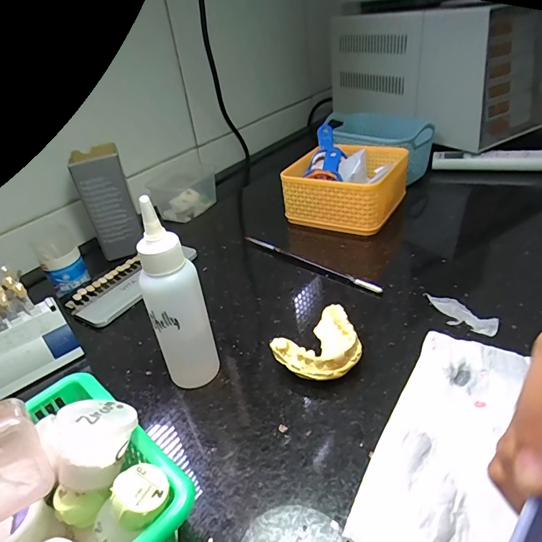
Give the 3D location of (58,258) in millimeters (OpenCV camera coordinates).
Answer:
(-235, -14, 442)

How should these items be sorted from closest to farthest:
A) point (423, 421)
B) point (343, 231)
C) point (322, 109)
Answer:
point (423, 421) < point (343, 231) < point (322, 109)

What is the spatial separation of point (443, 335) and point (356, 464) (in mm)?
127

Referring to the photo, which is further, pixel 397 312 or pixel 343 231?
pixel 343 231

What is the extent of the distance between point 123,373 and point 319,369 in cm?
16.5

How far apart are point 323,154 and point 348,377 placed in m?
0.346

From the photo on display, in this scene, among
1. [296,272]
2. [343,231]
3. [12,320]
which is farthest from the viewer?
[343,231]

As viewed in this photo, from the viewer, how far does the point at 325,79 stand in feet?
2.845

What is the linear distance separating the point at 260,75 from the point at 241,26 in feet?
0.404

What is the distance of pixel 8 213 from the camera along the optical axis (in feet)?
1.969

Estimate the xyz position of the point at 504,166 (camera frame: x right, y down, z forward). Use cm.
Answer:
(36.7, -16.4, 62.6)

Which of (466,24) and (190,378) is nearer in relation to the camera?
(190,378)

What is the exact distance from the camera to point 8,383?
33.3 centimetres

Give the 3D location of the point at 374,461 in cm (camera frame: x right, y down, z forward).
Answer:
(6.4, 11.7, 24.6)

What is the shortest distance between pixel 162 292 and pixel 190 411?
95 mm

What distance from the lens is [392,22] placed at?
627 mm

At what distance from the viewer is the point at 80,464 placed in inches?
7.58

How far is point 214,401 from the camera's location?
0.988 feet

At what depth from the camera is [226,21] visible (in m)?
1.067

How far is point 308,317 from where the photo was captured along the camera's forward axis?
364 millimetres

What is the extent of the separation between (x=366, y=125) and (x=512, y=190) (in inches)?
10.17

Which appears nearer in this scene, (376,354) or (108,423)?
(108,423)

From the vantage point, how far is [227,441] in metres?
0.271
